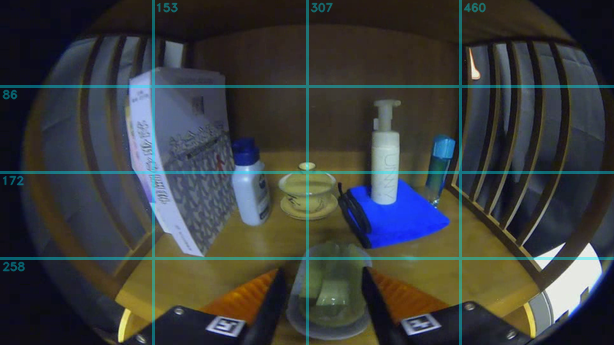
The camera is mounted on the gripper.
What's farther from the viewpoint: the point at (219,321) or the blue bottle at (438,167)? blue bottle at (438,167)
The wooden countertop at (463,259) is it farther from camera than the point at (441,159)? no
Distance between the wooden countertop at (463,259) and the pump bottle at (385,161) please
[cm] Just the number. 19.4
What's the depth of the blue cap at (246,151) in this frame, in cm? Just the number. 24.6
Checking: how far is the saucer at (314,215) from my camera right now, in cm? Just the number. 28.5
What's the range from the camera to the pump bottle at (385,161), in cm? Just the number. 28.5
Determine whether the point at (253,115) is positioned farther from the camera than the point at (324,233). yes
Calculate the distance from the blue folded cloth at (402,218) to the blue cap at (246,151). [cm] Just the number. 22.6
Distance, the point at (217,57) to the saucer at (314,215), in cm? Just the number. 35.8
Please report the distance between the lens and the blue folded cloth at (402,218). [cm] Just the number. 25.6
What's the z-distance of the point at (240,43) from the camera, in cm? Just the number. 28.8
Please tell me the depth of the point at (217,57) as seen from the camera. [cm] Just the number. 30.0
